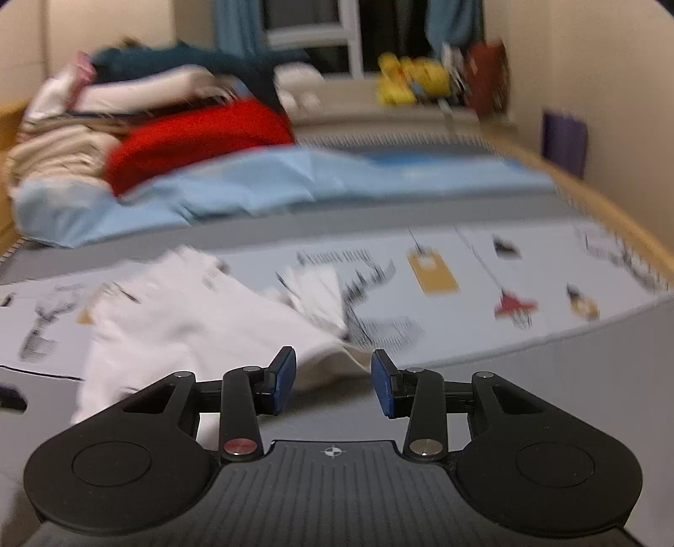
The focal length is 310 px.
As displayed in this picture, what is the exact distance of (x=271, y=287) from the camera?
1.640 feet

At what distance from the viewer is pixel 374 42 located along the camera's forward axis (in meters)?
1.610

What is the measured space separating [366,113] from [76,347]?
125.3 cm

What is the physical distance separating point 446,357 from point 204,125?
77.5cm

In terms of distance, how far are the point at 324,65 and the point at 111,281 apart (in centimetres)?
186.3

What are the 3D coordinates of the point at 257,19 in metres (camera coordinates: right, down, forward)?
(-0.447, -1.546, 1.361)

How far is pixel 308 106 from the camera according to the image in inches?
46.71

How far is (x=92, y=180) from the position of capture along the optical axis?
74.2cm

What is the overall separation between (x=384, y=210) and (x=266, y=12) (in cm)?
181.6

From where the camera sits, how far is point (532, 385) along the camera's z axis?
0.319 meters

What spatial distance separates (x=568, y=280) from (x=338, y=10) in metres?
2.036

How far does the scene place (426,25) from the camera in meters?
1.395

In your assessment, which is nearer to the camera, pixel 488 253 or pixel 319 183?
pixel 488 253

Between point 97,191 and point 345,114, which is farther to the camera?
point 345,114

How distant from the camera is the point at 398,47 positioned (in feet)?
5.312

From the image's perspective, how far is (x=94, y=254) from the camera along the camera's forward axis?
0.638 metres

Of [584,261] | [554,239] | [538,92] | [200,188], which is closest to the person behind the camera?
[584,261]

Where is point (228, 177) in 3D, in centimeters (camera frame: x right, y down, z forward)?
(-26.2, -26.1, 74.0)

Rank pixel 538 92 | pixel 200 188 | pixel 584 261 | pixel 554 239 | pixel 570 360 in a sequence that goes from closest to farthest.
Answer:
1. pixel 570 360
2. pixel 584 261
3. pixel 554 239
4. pixel 200 188
5. pixel 538 92

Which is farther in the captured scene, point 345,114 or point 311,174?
point 345,114

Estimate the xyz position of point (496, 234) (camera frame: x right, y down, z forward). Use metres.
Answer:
(0.356, -0.103, 0.627)

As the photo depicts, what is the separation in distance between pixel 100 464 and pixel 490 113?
1.521m

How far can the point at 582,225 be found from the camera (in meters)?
0.660
